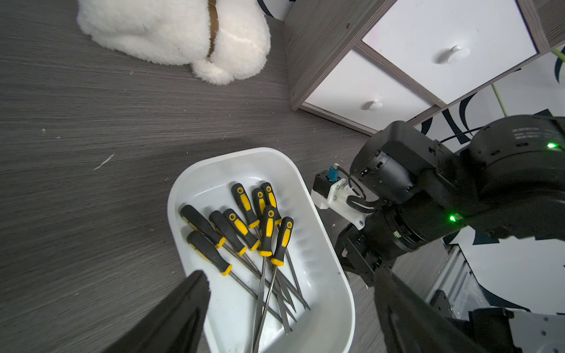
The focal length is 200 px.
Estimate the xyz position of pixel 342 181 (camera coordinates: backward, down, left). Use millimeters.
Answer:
(-290, 16, -81)

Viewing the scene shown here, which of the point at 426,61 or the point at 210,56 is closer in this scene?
the point at 210,56

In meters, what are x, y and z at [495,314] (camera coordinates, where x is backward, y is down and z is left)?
(-0.308, 0.214, -0.325)

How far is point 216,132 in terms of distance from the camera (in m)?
0.304

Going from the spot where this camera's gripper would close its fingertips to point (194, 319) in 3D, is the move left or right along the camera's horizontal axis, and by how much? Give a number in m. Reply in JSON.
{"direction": "left", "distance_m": 0.040}

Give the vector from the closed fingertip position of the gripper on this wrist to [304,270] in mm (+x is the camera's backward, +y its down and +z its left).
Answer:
(-195, 88, -24)

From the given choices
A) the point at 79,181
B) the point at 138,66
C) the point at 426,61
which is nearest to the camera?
the point at 79,181

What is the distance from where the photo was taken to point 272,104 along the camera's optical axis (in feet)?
1.285

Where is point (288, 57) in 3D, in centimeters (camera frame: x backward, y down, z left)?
(-46.8, -24.9, -0.1)

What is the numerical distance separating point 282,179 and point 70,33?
31.5 cm

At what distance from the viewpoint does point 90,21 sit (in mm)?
205

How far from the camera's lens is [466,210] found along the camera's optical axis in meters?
0.167

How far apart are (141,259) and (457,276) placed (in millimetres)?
733

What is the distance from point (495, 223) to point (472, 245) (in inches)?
23.98

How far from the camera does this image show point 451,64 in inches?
13.63

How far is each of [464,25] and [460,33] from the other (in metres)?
0.012

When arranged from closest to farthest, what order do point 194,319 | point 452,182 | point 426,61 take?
1. point 194,319
2. point 452,182
3. point 426,61

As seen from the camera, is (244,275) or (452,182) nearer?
(452,182)

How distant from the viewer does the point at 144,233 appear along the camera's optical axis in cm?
21.3

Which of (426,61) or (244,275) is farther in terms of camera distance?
(426,61)

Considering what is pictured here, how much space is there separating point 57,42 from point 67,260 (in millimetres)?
236

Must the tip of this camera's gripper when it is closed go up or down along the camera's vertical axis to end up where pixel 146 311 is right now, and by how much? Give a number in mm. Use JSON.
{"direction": "down", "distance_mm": 80}

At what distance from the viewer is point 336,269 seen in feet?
0.835

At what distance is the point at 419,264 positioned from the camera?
1.541 feet

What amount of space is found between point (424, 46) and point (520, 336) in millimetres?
414

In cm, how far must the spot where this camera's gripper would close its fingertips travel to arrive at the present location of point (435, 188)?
15.5

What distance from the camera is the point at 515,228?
15.3 cm
